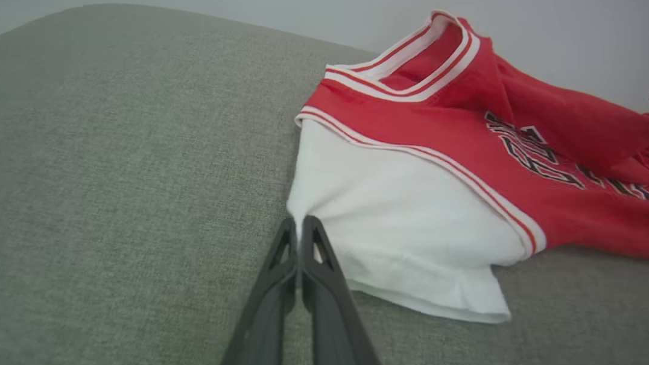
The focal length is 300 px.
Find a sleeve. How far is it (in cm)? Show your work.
Position in the image: (398, 228)
Opposite edges: (291, 188), (498, 265)
Size in pixels = sqrt((498 - 291)^2 + (265 - 188)^2) = 221 px
Actual size ≈ 11.1 cm
Distance = focal length * actual size / size in pixels = 300 * 11.1 / 221 = 15.1 cm
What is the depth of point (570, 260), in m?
0.16
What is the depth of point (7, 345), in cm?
9.6
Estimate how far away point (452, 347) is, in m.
0.12
